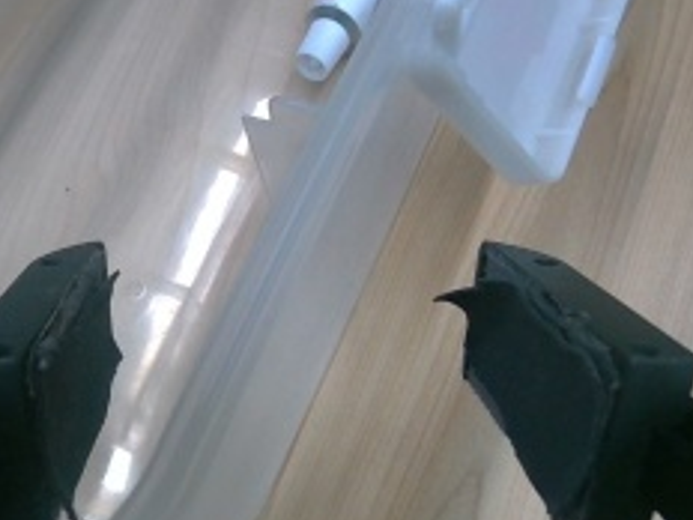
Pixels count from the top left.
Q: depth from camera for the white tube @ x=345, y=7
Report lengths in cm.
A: The depth is 22.4 cm.
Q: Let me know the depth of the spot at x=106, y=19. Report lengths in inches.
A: Roughly 10.3 in.
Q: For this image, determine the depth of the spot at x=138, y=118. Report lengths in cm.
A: 24.0 cm or so.
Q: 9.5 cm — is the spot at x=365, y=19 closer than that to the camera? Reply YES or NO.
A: NO
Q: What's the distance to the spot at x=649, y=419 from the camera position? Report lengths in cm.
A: 7.9 cm from the camera.
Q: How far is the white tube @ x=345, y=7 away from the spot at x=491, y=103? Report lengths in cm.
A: Roughly 10.0 cm in a straight line.
